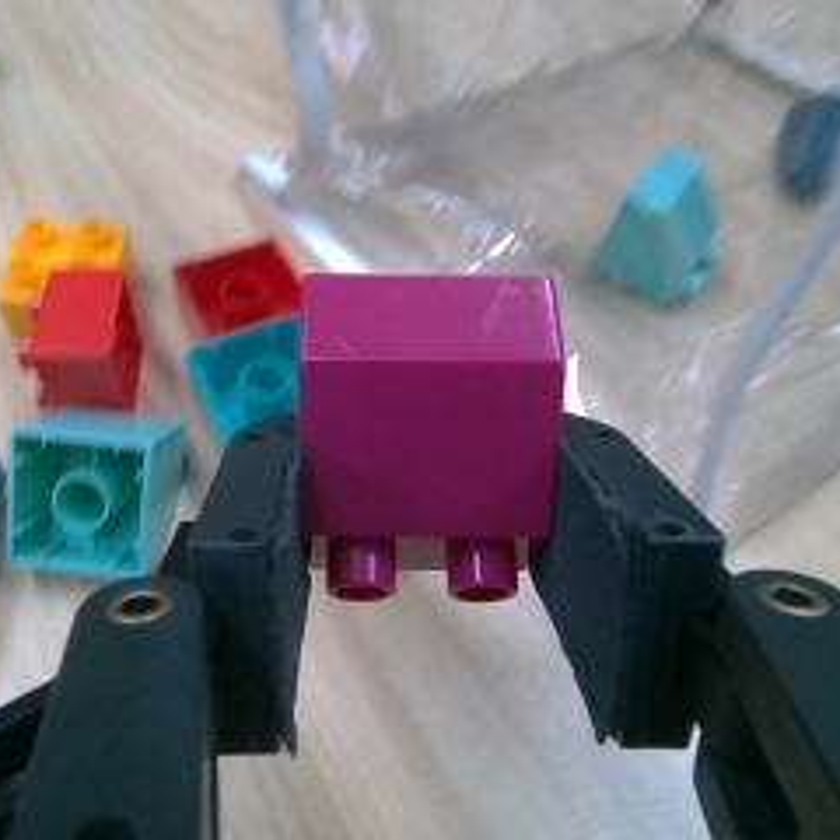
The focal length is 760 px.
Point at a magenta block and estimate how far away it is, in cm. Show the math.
Position in the image: (428, 351)
Edges: (298, 406), (561, 410)
Size in the image = √((561 − 298)² + (410 − 406)²) = 263 px
Real size ≈ 3.2 cm
Distance from the camera = focal length × real size ÷ size in the image = 760 × 3.2 ÷ 263 = 9.2 cm
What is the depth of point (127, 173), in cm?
27.2
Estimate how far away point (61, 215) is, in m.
0.26
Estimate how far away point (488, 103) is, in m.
0.31
